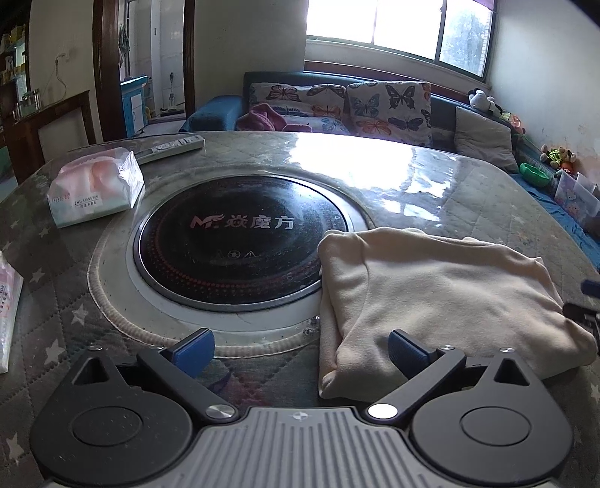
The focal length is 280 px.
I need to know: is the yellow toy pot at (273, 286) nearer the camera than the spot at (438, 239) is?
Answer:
I can't tell, because I don't see any yellow toy pot.
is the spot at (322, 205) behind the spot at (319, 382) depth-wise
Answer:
yes
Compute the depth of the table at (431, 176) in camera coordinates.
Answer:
Depth: 43.4 centimetres.
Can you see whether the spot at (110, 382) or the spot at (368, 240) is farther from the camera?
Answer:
Probably the spot at (368, 240).
